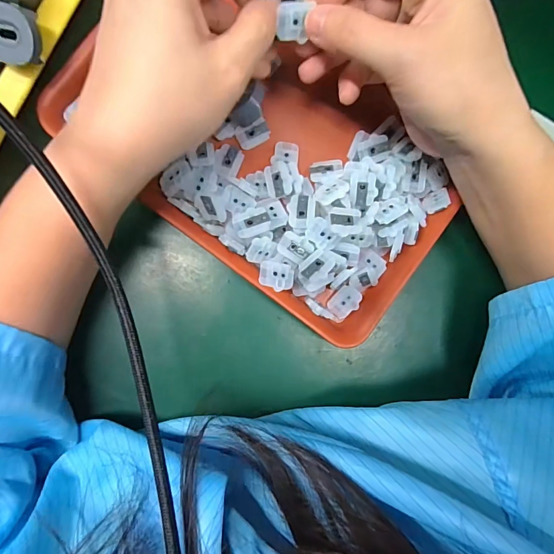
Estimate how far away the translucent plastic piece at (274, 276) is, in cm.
23.5
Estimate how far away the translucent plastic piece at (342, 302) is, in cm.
25.4
